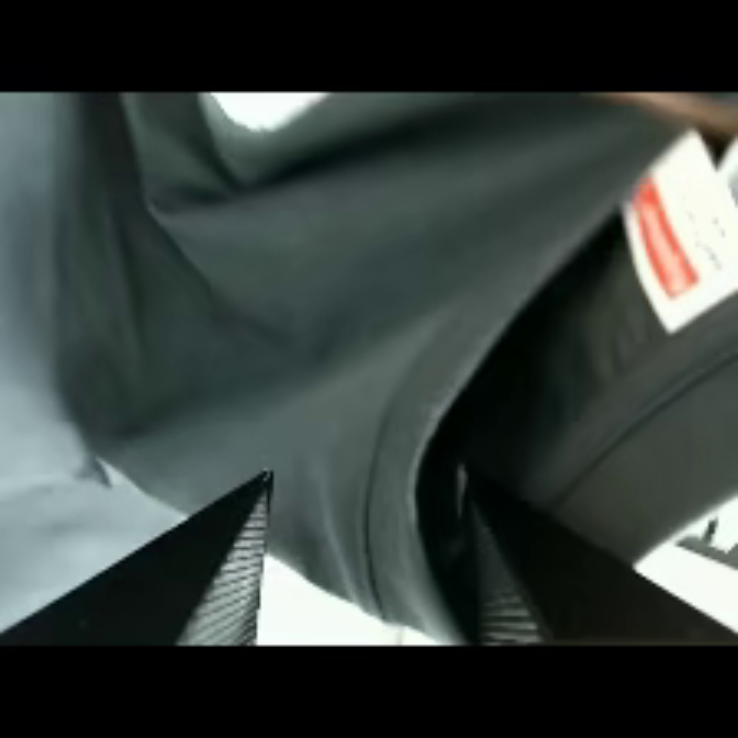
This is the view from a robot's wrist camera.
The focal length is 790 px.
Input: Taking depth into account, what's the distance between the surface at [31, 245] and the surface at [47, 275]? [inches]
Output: About 0.5 in.
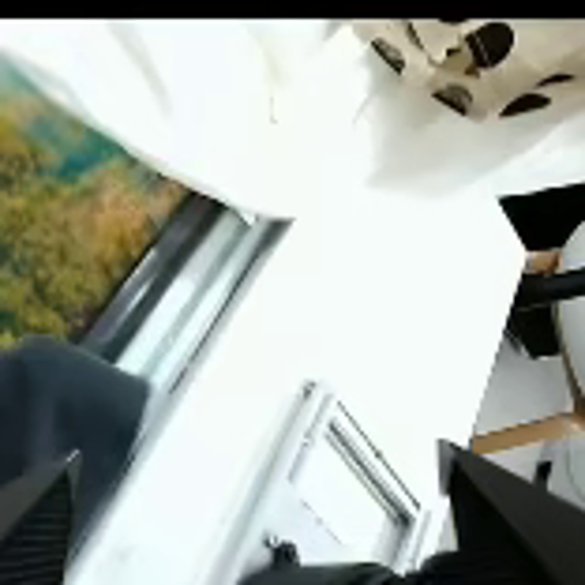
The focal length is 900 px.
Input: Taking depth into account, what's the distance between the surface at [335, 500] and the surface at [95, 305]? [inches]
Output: About 8.2 in.
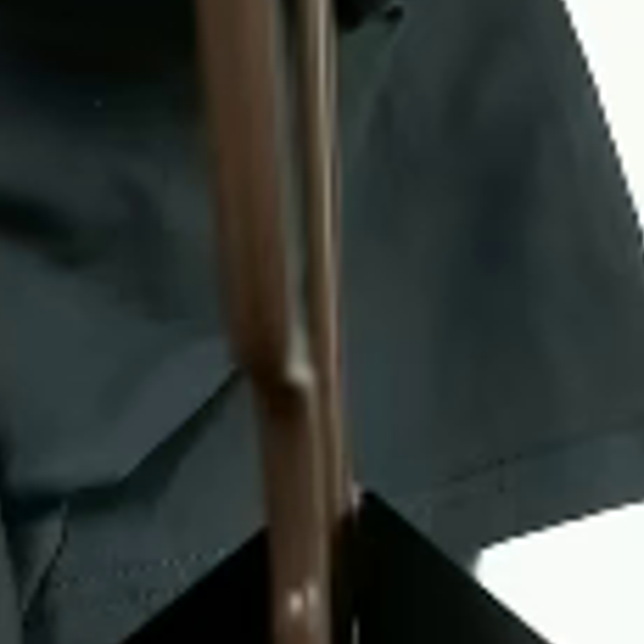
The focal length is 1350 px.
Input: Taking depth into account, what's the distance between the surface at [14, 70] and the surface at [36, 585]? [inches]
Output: About 4.5 in.
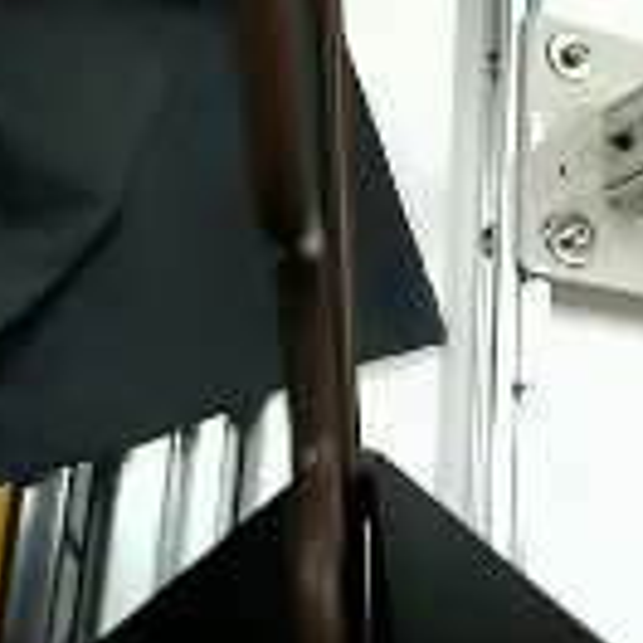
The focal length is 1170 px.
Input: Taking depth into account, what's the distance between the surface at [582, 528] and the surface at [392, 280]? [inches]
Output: About 4.2 in.
